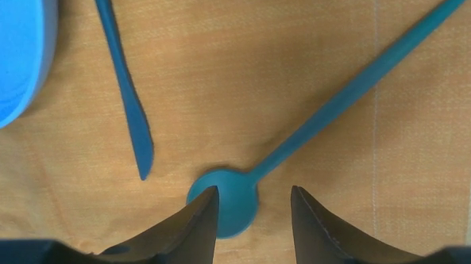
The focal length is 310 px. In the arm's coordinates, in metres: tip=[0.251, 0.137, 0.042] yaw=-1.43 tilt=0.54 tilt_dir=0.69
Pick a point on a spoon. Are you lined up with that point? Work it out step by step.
Spoon: pixel (237, 185)
Spot straight below the gripper: (267, 167)
Error right in the image ≈ -0.017 m
Error up in the image ≈ -0.015 m
Image right, in the arm's axes = (cos(yaw), sin(yaw)) = (cos(-1.43), sin(-1.43)) = (0.140, -0.990)
Image up, in the arm's axes = (-sin(yaw), cos(yaw)) = (0.990, 0.140)
Move = error right × image right + error up × image up = -0.017 × (0.140, -0.990) + (-0.015) × (0.990, 0.140) = (-0.017, 0.015) m
New position = tip + move = (0.251, 0.137) + (-0.017, 0.015) = (0.234, 0.152) m
Length of the move = √((-0.017)² + 0.015²) = 0.023 m
Lined up (within 0.02 m)? 0.023 ≥ 0.02, so no
